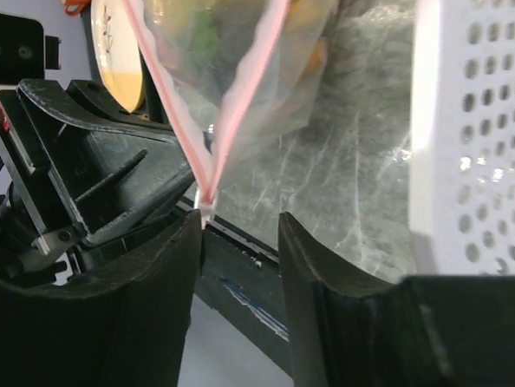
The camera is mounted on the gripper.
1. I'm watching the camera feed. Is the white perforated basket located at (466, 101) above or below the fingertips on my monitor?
Above
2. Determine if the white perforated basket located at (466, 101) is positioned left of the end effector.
No
